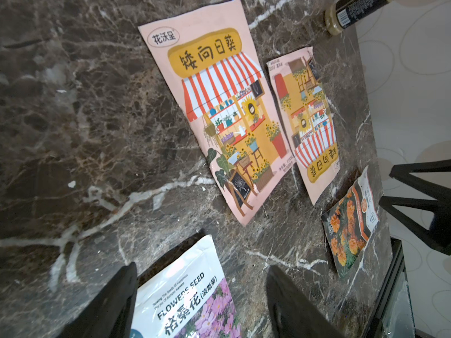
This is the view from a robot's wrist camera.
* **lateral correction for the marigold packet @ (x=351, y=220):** right
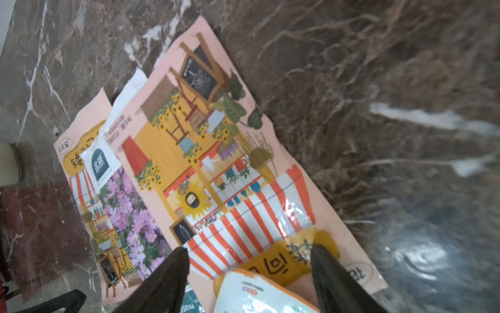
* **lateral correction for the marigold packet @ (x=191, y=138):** left
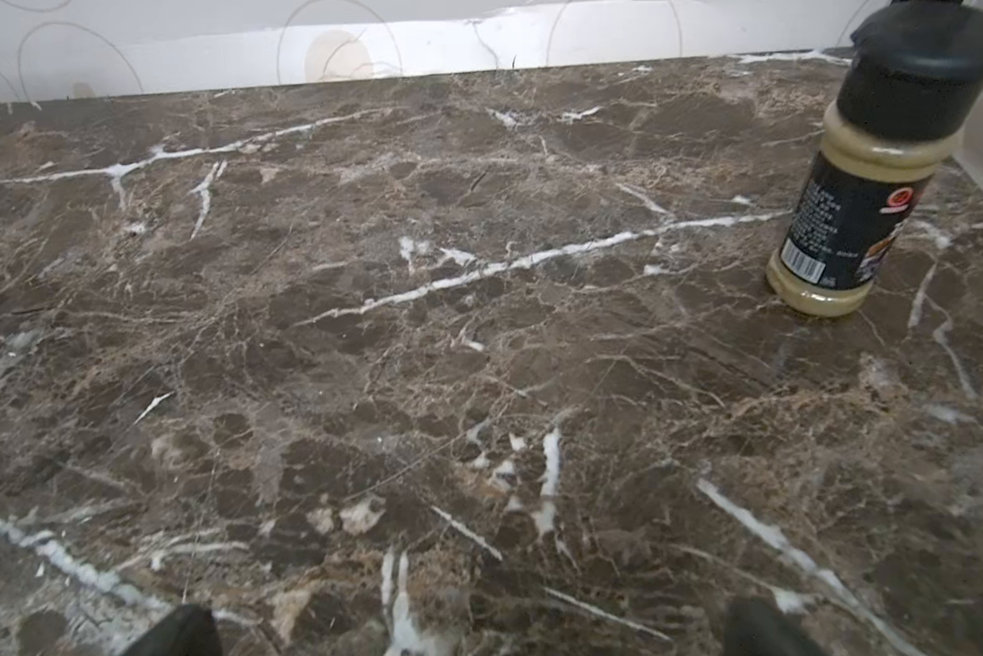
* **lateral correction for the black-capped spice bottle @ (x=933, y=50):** right
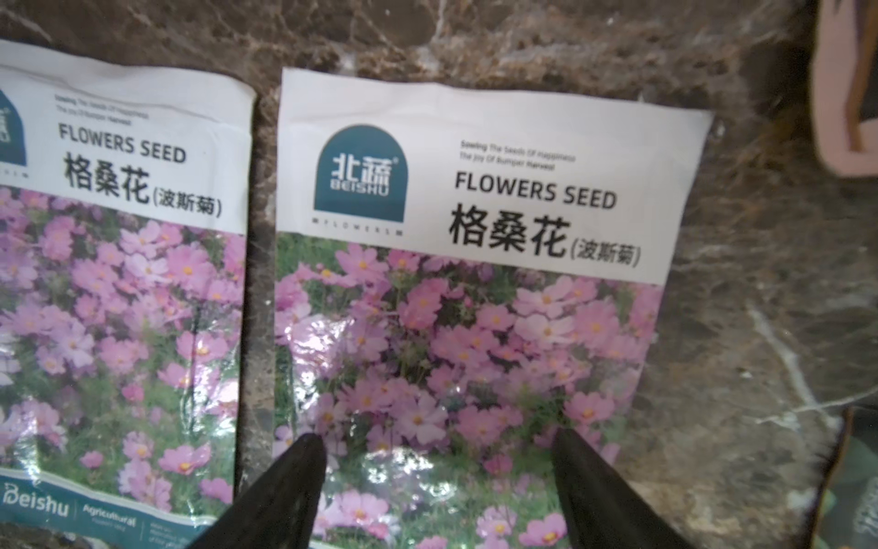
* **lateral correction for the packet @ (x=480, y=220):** right
